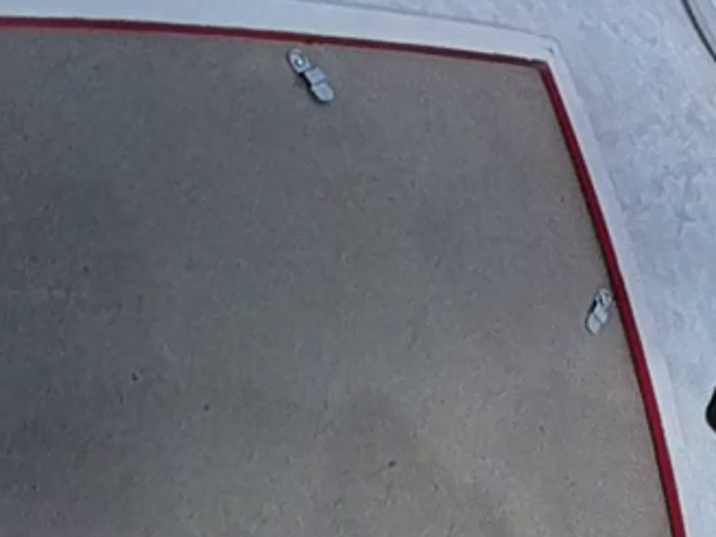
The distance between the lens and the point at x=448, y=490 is 25 centimetres.
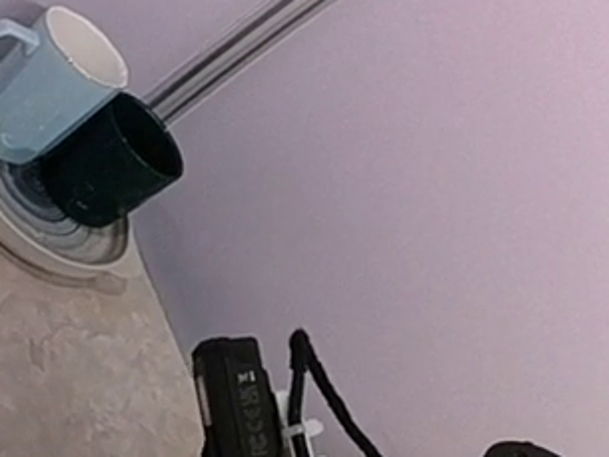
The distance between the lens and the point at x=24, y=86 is 46 centimetres.
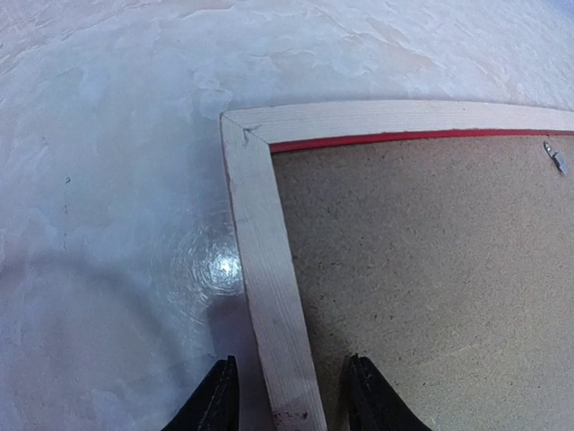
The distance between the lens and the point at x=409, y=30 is 16 centimetres.
